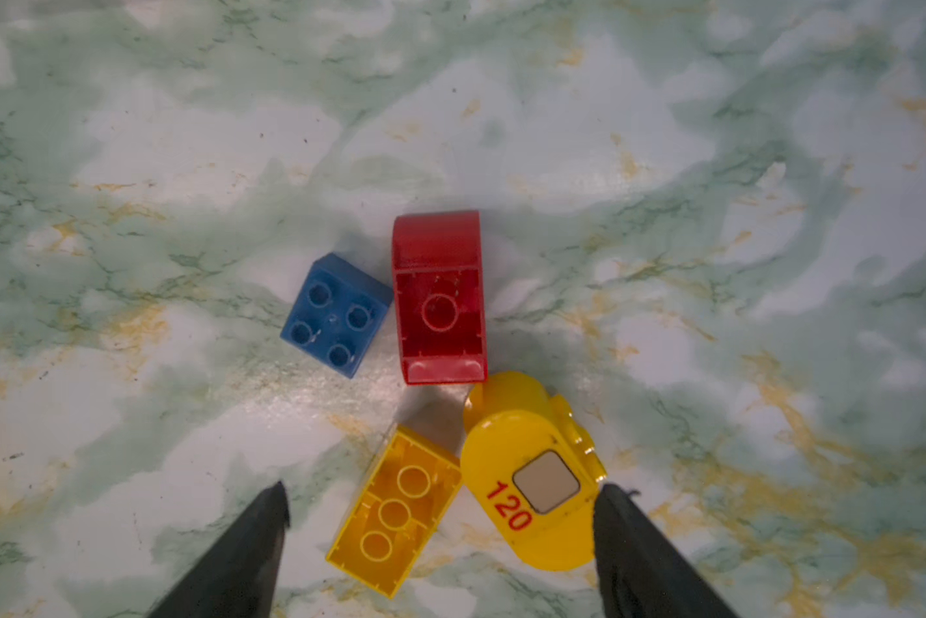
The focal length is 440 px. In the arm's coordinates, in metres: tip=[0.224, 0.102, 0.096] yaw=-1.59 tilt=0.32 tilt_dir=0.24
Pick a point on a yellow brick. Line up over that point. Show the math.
Yellow brick: at (395, 510)
Where the gripper would land: (446, 376)
Gap right in the picture ≈ -0.021 m
Gap up in the picture ≈ -0.053 m
Picture right, in the arm's axes = (cos(yaw), sin(yaw)) = (cos(-1.59), sin(-1.59)) = (-0.019, -1.000)
Picture up, in the arm's axes = (-sin(yaw), cos(yaw)) = (1.000, -0.019)
Move = gap right × picture right + gap up × picture up = -0.021 × (-0.019, -1.000) + (-0.053) × (1.000, -0.019) = (-0.053, 0.022) m
New position = tip + move = (0.224, 0.102) + (-0.053, 0.022) = (0.171, 0.124) m
Length of the move = √((-0.053)² + 0.022²) = 0.057 m
Lined up already (within 0.02 m)? 0.057 ≥ 0.02, so no
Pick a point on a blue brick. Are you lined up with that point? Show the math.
Blue brick: at (335, 314)
Where the gripper would land: (446, 376)
Gap right in the picture ≈ -0.041 m
Gap up in the picture ≈ 0.021 m
Picture right, in the arm's axes = (cos(yaw), sin(yaw)) = (cos(-1.59), sin(-1.59)) = (-0.019, -1.000)
Picture up, in the arm's axes = (-sin(yaw), cos(yaw)) = (1.000, -0.019)
Move = gap right × picture right + gap up × picture up = -0.041 × (-0.019, -1.000) + 0.021 × (1.000, -0.019) = (0.022, 0.041) m
New position = tip + move = (0.224, 0.102) + (0.022, 0.041) = (0.246, 0.143) m
Length of the move = √(0.022² + 0.041²) = 0.047 m
Lined up (within 0.02 m)? 0.047 ≥ 0.02, so no
